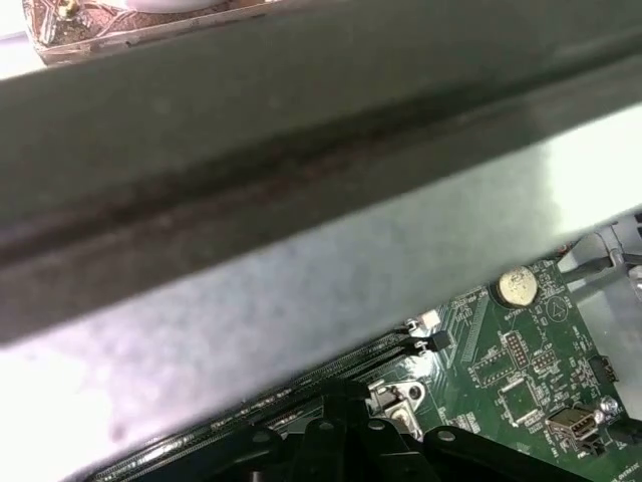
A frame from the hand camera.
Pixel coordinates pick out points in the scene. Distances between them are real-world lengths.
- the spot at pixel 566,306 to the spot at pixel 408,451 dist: 0.140 m.
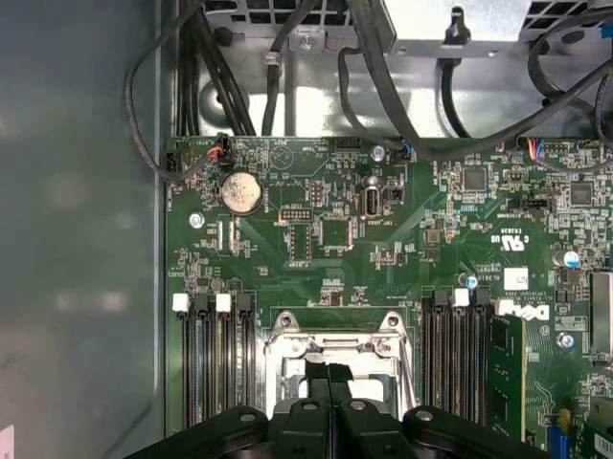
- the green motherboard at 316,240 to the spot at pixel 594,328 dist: 0.155 m.
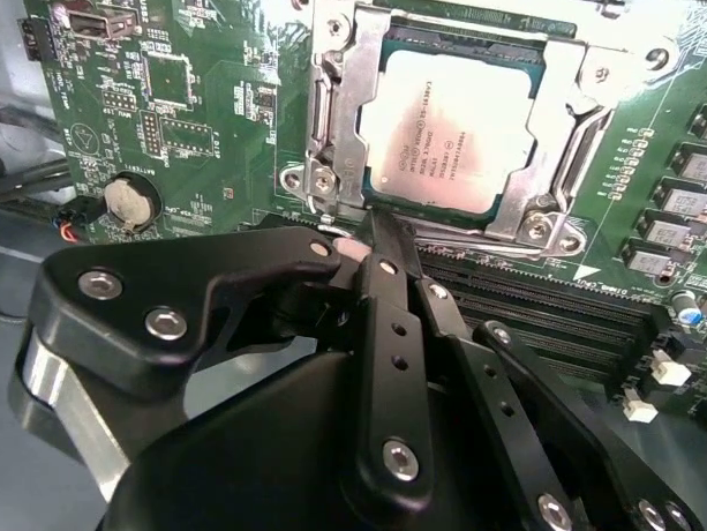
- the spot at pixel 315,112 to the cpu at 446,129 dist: 0.040 m.
